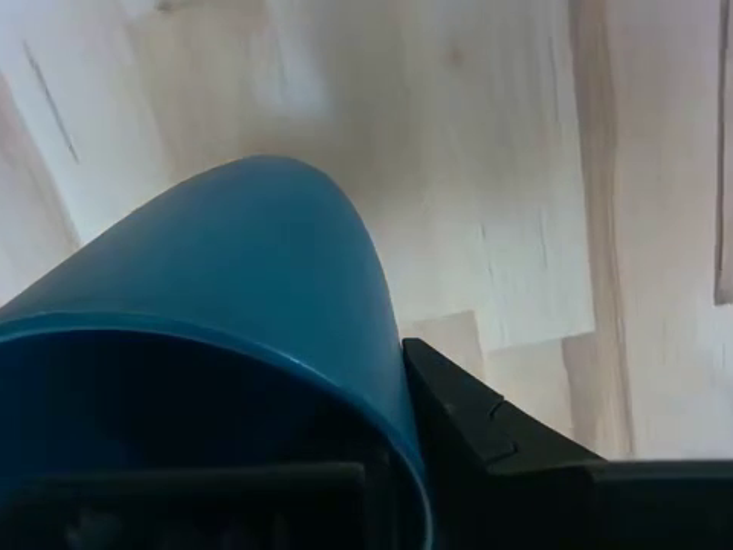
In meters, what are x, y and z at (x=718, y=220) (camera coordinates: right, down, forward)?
(0.126, -0.019, 0.178)

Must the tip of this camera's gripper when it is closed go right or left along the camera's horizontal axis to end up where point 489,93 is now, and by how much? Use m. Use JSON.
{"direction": "right", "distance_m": 0.031}

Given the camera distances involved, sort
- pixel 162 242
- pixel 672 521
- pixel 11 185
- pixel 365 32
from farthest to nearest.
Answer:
pixel 11 185 > pixel 365 32 > pixel 162 242 > pixel 672 521

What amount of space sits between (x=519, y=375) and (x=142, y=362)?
0.146 metres

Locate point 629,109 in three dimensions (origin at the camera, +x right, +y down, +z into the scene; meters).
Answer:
(0.087, -0.055, 0.164)

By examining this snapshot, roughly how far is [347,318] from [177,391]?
67mm

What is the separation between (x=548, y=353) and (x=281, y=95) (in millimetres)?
142

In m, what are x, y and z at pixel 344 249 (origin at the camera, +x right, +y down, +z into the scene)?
(-0.005, -0.005, 0.107)

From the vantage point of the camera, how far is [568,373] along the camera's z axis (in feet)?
0.672

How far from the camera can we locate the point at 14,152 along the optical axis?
175mm

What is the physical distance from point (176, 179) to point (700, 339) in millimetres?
210

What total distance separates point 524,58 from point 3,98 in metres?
0.176

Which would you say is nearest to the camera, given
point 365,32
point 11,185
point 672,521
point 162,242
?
point 672,521

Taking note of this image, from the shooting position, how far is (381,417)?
0.212 feet

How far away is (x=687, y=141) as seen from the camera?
0.550ft

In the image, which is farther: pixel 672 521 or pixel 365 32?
pixel 365 32

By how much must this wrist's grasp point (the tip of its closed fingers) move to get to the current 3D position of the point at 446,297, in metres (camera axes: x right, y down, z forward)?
(0.022, -0.010, 0.084)

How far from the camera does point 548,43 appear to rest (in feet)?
0.517

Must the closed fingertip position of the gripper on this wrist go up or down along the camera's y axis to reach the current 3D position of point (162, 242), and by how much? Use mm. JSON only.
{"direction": "up", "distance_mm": 24}

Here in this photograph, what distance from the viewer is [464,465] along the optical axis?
0.223ft

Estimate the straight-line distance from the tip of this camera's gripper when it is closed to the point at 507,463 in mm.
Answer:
51

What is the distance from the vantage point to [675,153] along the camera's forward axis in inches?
6.67

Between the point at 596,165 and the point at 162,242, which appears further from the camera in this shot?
the point at 596,165

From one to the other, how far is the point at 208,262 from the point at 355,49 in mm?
110

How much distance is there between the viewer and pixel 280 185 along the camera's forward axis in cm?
12.2

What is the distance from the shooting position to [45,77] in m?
0.165

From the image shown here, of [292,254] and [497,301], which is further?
[497,301]
